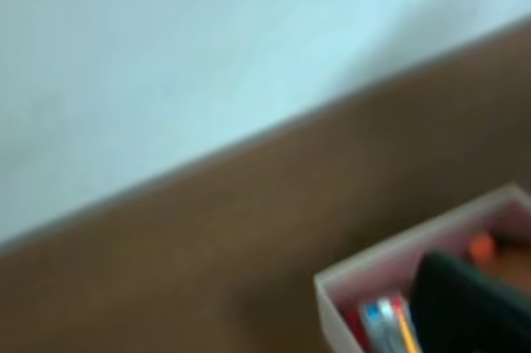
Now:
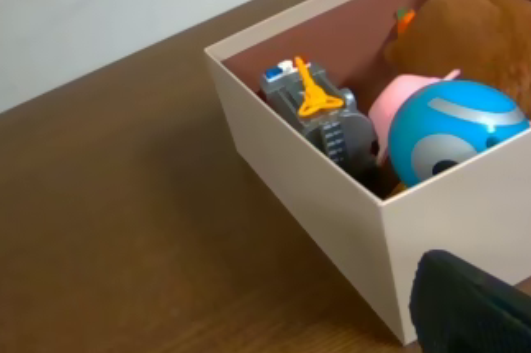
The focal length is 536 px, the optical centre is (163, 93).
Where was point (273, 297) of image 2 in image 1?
out of view
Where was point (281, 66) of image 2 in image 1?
[381, 306]
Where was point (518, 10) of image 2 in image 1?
out of view
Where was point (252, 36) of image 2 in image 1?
[353, 268]
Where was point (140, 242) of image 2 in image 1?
out of view
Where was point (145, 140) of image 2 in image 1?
[233, 292]
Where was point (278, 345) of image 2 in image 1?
out of view
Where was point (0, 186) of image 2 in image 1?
[103, 318]
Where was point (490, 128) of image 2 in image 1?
out of view
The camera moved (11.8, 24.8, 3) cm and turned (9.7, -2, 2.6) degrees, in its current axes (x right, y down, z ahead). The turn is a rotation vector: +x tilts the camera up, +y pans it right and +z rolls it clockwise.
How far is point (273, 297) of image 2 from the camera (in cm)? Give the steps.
In image 1: out of view, so can't triangulate
Depth by eye ≈ 29.1 cm
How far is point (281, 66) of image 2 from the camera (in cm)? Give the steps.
In image 1: (381, 306)
Lens distortion: small
Corrected for the turn = (381, 306) rotated by (-9.7, 2, -2.6) degrees = (436, 412)
Disparity in y = 412 − 66 = 346 px
Pixels from centre = 412 − 93 = 319 px
Depth = (focal length × move down − pixels from centre × move ahead) / disparity = (536 × 24.8 − 319 × 3) / 346 = (13292.8 − 957) / 346 = 12335.8 / 346 = 35.7 cm
